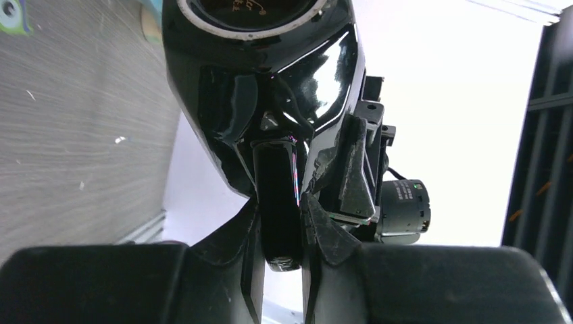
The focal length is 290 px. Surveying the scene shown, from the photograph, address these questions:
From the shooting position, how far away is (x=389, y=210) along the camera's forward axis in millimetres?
281

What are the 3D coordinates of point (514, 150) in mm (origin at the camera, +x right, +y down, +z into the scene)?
(629, -38, 795)

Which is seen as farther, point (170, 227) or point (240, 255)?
point (170, 227)

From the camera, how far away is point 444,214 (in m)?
0.816

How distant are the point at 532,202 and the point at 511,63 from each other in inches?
41.98

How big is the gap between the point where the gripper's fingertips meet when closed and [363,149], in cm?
7.7

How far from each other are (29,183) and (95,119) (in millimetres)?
102

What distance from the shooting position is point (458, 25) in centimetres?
75.6

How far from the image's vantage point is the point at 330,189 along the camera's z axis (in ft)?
0.637

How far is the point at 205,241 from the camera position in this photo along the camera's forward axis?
0.084 meters

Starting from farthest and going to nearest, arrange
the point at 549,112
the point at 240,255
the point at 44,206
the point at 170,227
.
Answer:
the point at 549,112 > the point at 170,227 > the point at 44,206 > the point at 240,255

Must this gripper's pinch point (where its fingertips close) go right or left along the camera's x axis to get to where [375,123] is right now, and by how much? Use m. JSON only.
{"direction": "right", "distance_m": 0.070}

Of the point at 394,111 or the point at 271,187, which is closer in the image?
the point at 271,187

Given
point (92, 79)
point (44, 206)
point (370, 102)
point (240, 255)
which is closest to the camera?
point (240, 255)

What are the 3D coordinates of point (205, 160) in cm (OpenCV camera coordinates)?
(-19.2, -0.7, 69.7)

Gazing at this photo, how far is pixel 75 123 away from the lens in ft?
0.924

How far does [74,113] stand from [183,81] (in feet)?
0.821

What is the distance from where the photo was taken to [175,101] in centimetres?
61.2

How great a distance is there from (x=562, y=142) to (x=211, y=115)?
1926 mm

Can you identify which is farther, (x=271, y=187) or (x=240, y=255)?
(x=271, y=187)

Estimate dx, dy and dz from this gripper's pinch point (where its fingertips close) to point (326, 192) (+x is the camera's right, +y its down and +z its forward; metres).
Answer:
(0.029, 0.002, 0.047)

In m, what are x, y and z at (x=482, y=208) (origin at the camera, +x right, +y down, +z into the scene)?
(0.552, 0.127, 0.815)

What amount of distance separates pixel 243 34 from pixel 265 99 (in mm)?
20

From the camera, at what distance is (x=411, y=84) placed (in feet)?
2.545

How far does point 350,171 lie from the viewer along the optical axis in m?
0.189

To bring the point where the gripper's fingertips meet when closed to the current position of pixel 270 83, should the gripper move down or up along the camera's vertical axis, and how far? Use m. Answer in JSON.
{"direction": "up", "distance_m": 0.042}

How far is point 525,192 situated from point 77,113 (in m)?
1.900
